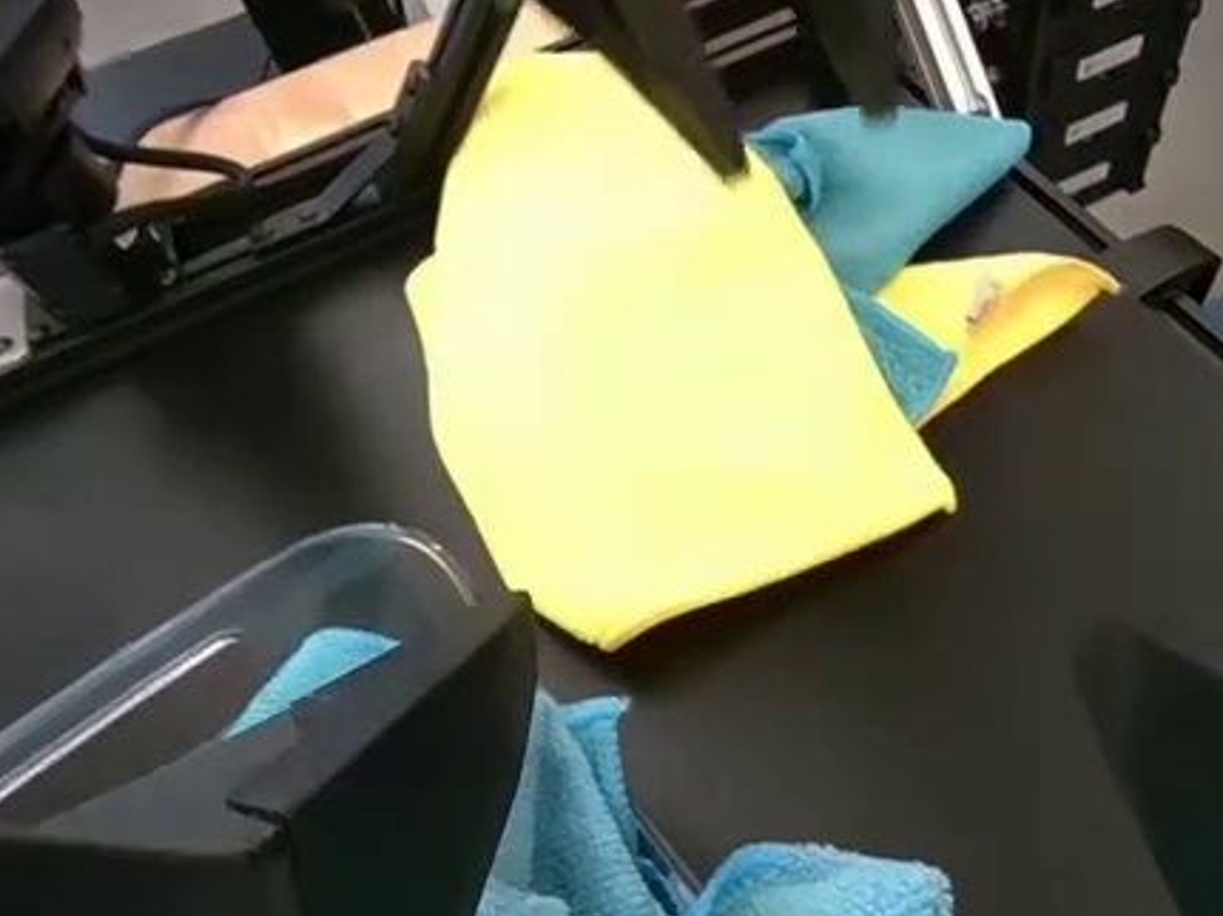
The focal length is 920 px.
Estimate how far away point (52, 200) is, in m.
0.35
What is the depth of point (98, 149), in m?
0.44
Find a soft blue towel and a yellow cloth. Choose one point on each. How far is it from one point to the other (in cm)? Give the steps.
Soft blue towel: pixel (877, 177), depth ≈ 35.9 cm
Yellow cloth: pixel (681, 450), depth ≈ 30.7 cm
Offset in the image plane ≈ 13.1 cm
Depth offset = 35.9 − 30.7 = 5.2 cm
Total distance = √(offset in the image plane² + depth offset²) = √(13.1² + 5.2²) = 14.1 cm
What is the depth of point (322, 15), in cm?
70.3
